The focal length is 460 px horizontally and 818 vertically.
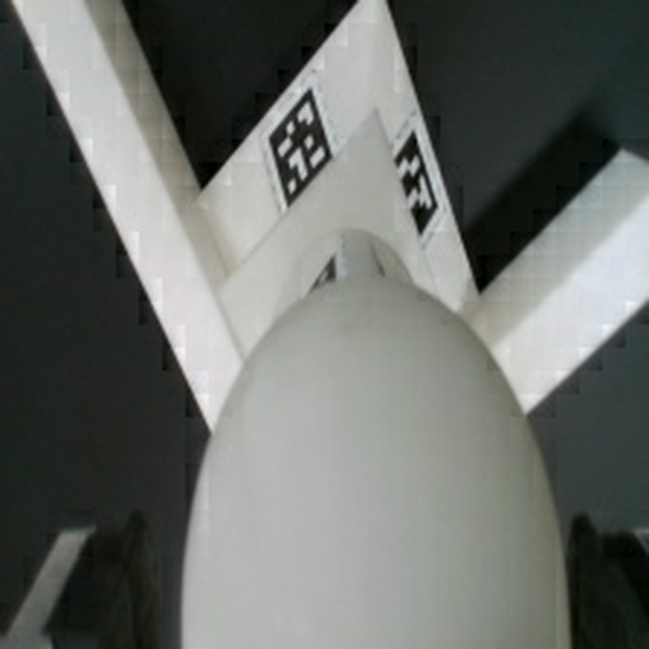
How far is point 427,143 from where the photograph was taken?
0.585 feet

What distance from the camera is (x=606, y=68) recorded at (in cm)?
18.2

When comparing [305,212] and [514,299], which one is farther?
[514,299]

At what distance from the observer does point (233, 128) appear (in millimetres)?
187

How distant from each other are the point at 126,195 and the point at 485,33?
0.455ft

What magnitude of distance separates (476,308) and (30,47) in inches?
7.50

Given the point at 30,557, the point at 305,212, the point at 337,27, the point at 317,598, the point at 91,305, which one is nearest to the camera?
the point at 317,598

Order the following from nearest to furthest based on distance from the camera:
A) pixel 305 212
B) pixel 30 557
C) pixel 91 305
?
pixel 305 212 → pixel 91 305 → pixel 30 557

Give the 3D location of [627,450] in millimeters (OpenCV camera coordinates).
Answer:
(140, 35, 215)

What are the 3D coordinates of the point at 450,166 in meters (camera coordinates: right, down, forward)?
(0.050, -0.036, 0.190)

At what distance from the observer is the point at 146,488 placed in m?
0.22

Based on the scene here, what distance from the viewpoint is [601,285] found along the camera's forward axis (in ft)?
0.55

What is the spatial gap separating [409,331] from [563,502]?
0.636 feet

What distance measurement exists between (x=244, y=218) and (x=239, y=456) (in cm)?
12.5

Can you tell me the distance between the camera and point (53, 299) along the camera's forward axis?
20.2 centimetres

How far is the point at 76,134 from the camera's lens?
6.13 inches

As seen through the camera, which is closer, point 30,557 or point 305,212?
point 305,212

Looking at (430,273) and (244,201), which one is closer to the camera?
(430,273)

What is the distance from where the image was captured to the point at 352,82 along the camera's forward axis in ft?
0.55

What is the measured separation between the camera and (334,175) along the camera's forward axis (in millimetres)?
128

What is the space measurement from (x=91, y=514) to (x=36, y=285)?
0.07 m

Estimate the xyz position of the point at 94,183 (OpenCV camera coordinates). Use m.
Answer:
(-0.098, -0.032, 0.192)

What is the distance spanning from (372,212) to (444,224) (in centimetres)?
6.3
